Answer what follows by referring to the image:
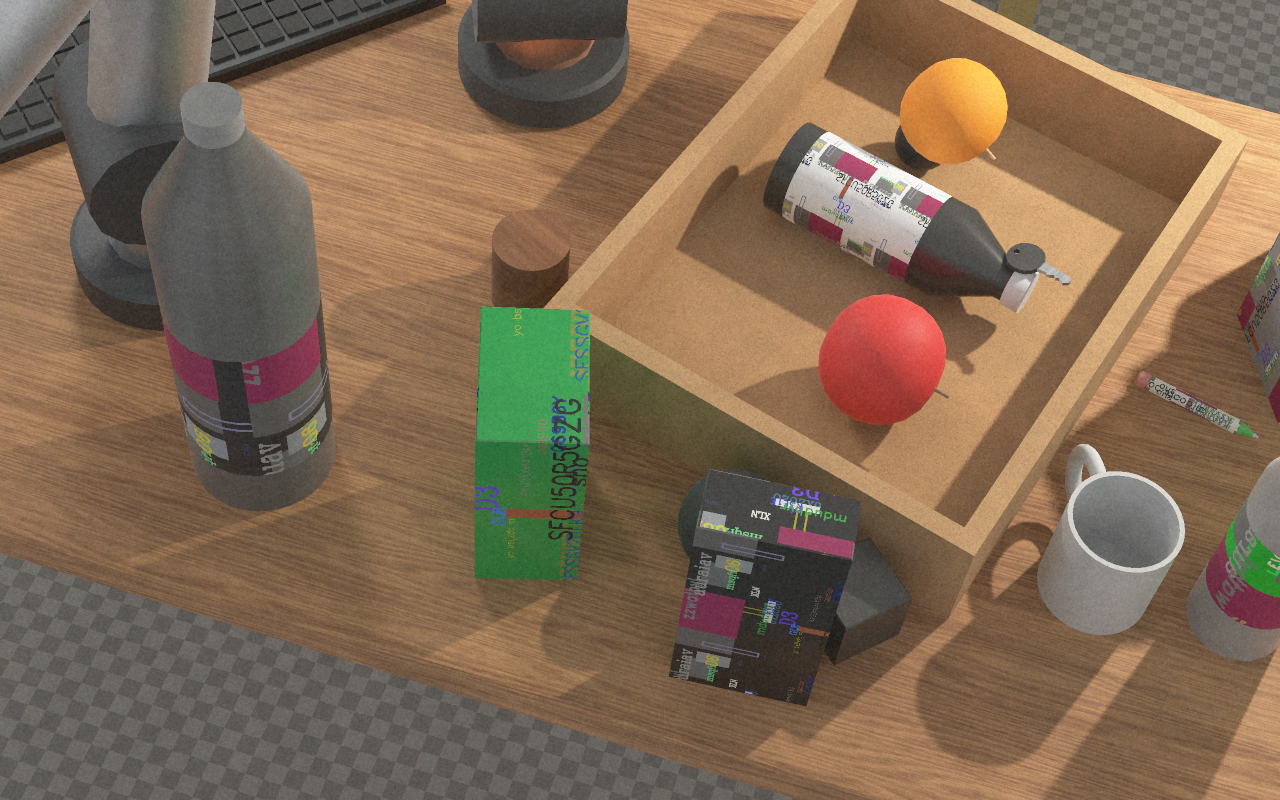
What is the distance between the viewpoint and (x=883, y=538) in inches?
46.48

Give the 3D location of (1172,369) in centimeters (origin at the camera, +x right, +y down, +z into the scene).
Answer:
(35.3, -2.0, 132.1)

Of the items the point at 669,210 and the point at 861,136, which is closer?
the point at 669,210

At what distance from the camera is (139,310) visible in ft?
4.13

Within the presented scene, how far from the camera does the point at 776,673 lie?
1.14 m

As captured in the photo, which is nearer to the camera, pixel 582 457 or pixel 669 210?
pixel 582 457

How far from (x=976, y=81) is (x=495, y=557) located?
1.475 feet

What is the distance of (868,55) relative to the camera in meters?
1.46

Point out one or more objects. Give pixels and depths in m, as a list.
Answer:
- cube [867, 605]: 1.149 m
- box [531, 442]: 1.073 m

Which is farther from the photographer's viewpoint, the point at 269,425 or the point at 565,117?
the point at 565,117

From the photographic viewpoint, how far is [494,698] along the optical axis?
46.06 inches

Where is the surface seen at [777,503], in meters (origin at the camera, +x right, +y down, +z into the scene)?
(0.072, 0.054, 1.037)

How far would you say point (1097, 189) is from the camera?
1.40 metres

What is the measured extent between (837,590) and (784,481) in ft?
0.53

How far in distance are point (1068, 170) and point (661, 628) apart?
1.557 ft

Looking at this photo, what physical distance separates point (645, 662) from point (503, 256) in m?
0.28

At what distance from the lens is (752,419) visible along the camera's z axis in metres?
1.18

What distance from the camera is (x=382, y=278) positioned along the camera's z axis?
1.32m
